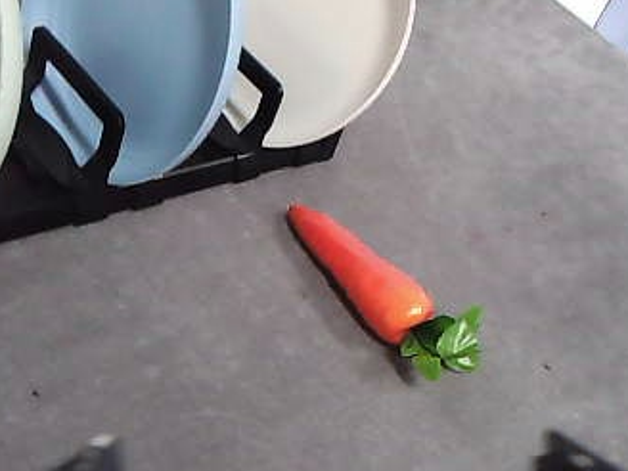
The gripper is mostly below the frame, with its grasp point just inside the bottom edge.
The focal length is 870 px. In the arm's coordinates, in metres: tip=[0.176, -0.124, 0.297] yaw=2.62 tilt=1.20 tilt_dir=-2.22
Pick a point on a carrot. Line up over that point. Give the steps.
Carrot: at (387, 297)
Going straight down, the gripper lands: below the picture
Offset right in the picture ≈ 0.118 m
Offset up in the picture ≈ 0.331 m
Picture right, in the arm's axes = (cos(yaw), sin(yaw)) = (cos(2.62), sin(2.62)) = (-0.867, 0.498)
Picture up, in the arm's axes = (-sin(yaw), cos(yaw)) = (-0.498, -0.867)
Move = offset right × picture right + offset up × picture up = 0.118 × (-0.867, 0.498) + 0.331 × (-0.498, -0.867) = (-0.267, -0.228) m
Target = tip + move = (0.176, -0.124) + (-0.267, -0.228) = (-0.091, -0.352) m
Distance to move = √((-0.267)² + (-0.228)²) = 0.351 m
Lined up before moving (within 0.02 m)? 0.351 ≥ 0.02, so no
